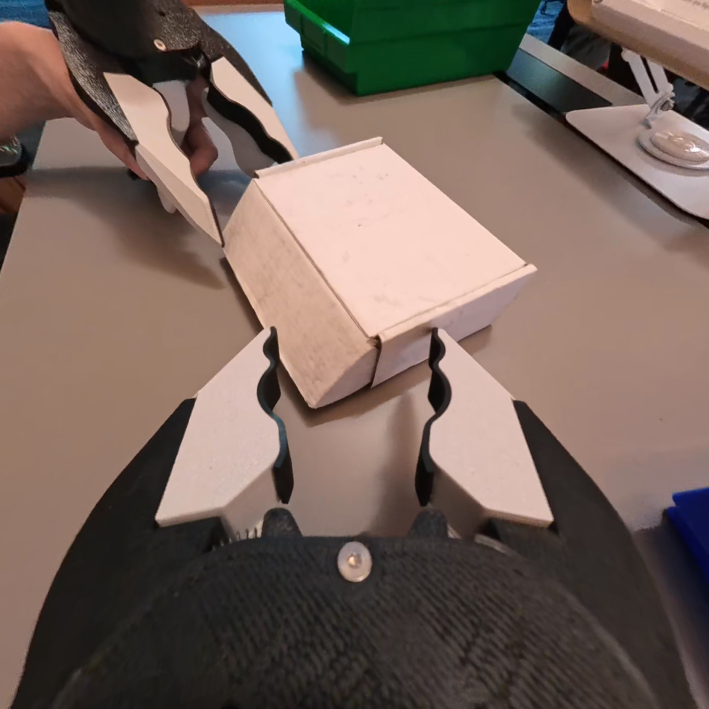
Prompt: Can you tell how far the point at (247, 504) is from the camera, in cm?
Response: 6.5

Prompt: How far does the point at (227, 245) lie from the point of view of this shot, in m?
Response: 0.212

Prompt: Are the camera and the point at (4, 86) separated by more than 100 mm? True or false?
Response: True.

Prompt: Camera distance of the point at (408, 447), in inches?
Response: 6.5

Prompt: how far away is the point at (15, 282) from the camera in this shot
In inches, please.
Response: 8.2

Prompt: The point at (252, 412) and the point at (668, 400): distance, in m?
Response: 0.249

